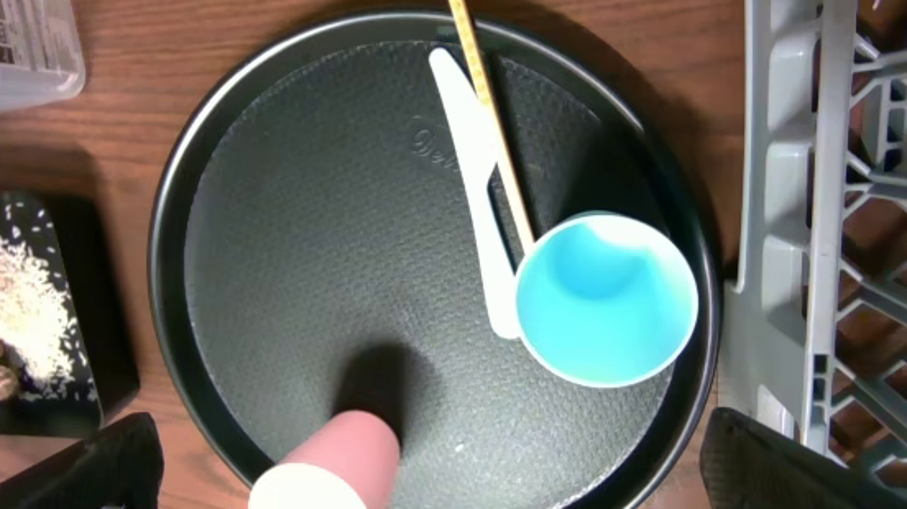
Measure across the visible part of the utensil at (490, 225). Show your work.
True size ≈ 16.8 cm
Edges: (451, 55), (516, 337)
Size in pixels = sqrt((516 - 451)^2 + (337 - 55)^2) = 289 px
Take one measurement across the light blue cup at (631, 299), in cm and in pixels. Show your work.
True size ≈ 7.6 cm
Edges: (516, 299), (697, 299)
Size in pixels = 697 - 516 = 181 px
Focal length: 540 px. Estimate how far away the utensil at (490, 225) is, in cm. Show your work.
Distance from the camera = focal length * true size / size in pixels = 540 * 16.8 / 289 = 31.4 cm
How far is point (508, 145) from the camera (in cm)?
30.4
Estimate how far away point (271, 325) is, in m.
0.37
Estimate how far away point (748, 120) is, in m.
0.24
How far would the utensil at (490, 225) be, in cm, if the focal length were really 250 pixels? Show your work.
Distance from the camera = focal length * true size / size in pixels = 250 * 16.8 / 289 = 14.5 cm
